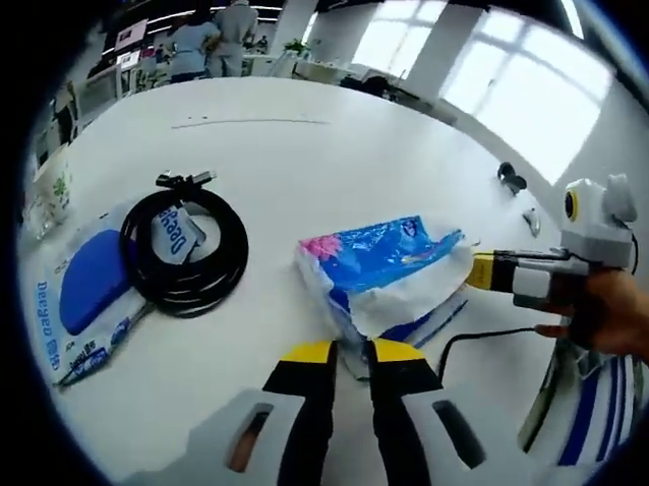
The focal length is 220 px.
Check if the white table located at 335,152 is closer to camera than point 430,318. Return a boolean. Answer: false
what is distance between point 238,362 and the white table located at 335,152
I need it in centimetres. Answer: 29.5 centimeters
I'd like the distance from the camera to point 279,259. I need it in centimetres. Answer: 16.4 centimeters
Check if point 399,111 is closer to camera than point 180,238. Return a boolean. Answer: false
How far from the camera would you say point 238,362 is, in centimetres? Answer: 10.9 centimeters
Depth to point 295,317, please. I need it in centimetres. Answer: 13.7 centimeters
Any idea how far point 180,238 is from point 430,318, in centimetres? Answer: 20.4 centimeters
